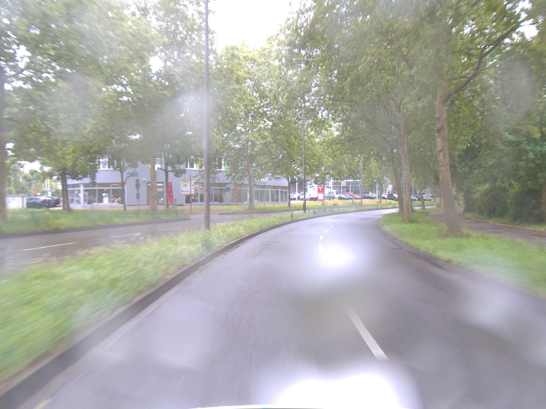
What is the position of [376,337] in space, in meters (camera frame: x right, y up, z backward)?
(1.24, -1.52, -6.60)

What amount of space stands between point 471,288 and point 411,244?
941 centimetres

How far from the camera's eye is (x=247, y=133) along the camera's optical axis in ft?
195

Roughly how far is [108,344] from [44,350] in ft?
4.19

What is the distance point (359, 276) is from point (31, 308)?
23.7 ft

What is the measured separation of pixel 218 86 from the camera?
38.2 metres

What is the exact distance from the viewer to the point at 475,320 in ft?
25.1

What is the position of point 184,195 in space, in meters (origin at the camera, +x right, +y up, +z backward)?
(-9.85, 0.95, -61.25)

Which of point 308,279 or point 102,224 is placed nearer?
point 308,279

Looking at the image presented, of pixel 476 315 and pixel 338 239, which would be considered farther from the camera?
pixel 338 239

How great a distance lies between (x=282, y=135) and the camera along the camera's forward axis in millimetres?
62481

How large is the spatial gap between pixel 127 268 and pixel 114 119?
28217 millimetres

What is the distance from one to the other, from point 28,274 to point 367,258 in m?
9.60

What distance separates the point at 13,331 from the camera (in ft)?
16.6

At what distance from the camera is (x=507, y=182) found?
38504 millimetres

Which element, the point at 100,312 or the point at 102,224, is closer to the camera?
the point at 100,312

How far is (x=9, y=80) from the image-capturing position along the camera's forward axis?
2248 centimetres

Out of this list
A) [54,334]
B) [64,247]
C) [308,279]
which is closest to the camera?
[54,334]

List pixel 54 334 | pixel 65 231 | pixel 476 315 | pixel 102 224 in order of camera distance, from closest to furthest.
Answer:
pixel 54 334
pixel 476 315
pixel 65 231
pixel 102 224

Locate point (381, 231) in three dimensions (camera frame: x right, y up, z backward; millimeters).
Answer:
(6234, -1473, -31756)

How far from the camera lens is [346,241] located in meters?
22.7

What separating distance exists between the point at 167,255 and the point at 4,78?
1468 cm

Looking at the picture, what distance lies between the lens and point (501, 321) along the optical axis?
7684 mm
